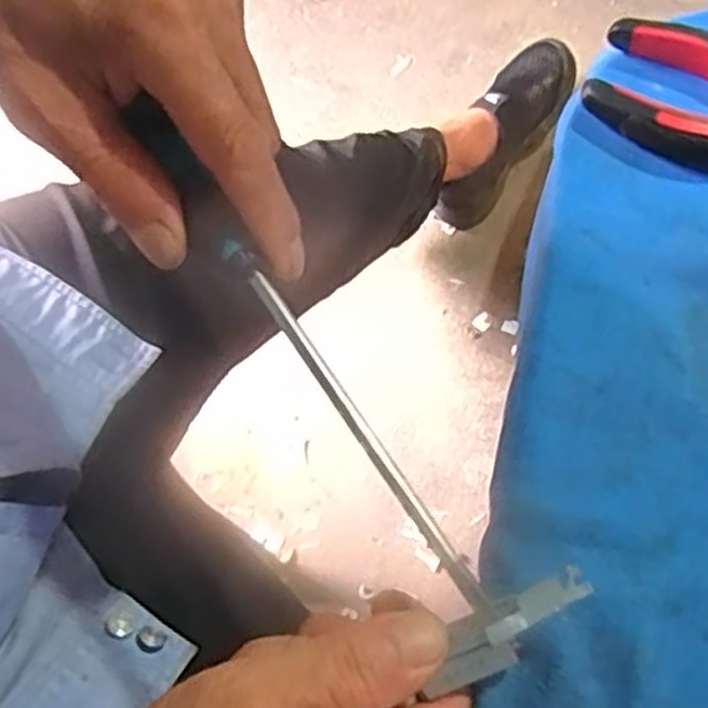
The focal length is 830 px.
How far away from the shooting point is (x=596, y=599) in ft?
0.89

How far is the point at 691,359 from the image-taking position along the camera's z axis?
30.7 centimetres

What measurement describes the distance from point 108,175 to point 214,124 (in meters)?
0.04

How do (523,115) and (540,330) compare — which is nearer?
(540,330)

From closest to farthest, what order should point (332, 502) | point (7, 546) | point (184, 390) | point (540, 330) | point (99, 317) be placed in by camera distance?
point (540, 330), point (7, 546), point (99, 317), point (184, 390), point (332, 502)

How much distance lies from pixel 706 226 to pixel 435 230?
763mm

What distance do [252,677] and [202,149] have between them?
16.0 centimetres

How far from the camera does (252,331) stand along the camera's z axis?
2.161 feet

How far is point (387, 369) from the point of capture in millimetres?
994

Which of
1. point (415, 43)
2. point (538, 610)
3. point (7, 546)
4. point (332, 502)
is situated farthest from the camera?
point (415, 43)

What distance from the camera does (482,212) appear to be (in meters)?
1.04

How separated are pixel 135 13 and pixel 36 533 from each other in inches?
9.71

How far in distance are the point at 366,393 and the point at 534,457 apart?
678mm

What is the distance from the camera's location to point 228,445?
0.98 metres

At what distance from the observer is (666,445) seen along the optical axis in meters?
0.30

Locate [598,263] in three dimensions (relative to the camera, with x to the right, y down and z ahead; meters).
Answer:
(0.099, -0.037, 0.326)

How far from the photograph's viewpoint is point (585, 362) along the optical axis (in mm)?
311

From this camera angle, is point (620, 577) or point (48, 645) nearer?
point (620, 577)

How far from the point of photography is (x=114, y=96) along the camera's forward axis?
28.0cm

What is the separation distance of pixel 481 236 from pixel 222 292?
50.4 cm

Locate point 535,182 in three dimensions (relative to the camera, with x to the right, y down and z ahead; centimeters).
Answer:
(24.5, -23.1, 109.7)

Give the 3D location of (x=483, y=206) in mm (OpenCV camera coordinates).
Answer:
(166, -187, 1042)

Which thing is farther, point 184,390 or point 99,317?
point 184,390
